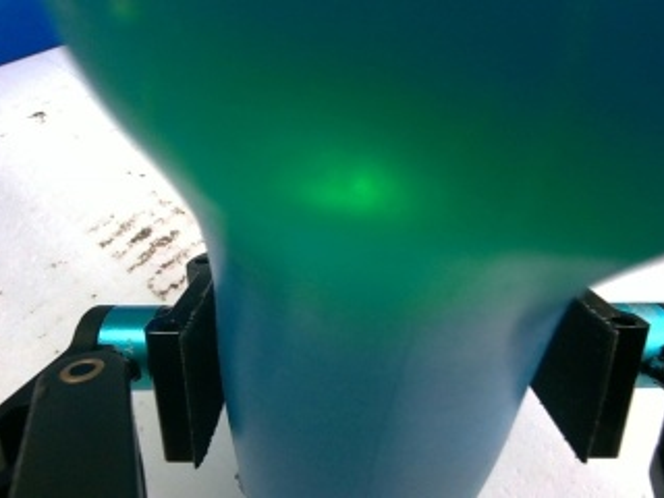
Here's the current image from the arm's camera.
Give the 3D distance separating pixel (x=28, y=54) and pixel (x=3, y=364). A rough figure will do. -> about 264 mm
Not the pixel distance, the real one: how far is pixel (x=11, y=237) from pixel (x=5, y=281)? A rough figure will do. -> about 26 mm
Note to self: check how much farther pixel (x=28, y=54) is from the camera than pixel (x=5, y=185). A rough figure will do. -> about 94 mm
